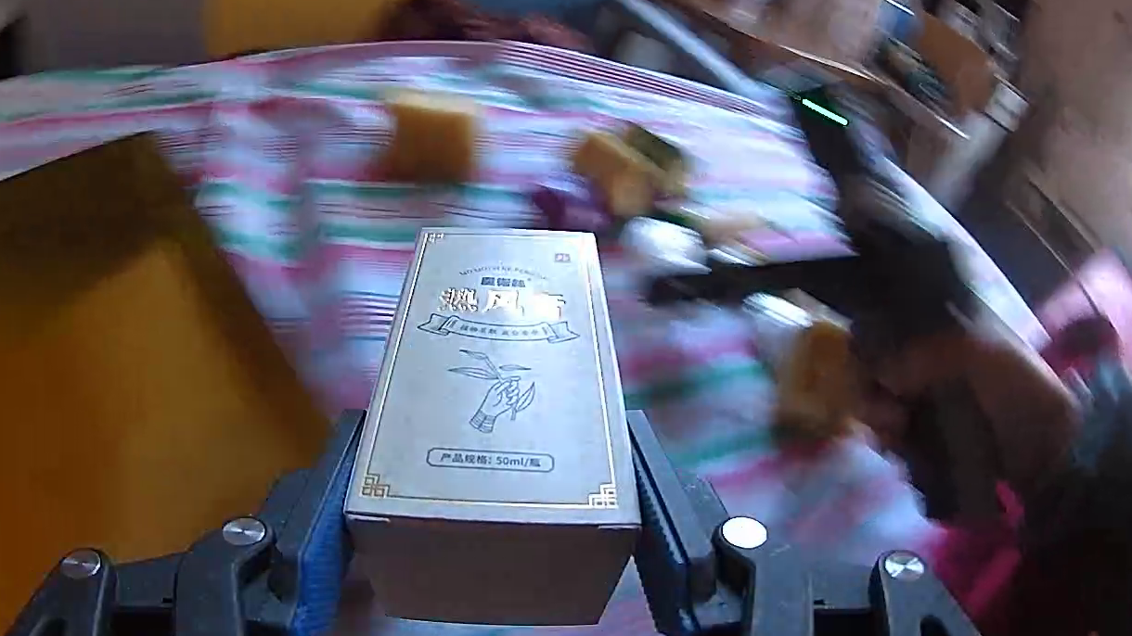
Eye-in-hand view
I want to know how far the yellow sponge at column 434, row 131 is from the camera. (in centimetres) That's 36.1 centimetres.
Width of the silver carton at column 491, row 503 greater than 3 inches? no
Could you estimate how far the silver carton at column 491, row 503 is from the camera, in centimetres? Roughly 8.9 centimetres.
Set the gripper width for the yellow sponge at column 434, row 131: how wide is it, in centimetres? roughly 5.6 centimetres
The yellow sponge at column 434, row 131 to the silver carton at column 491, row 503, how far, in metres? Looks like 0.303 metres.
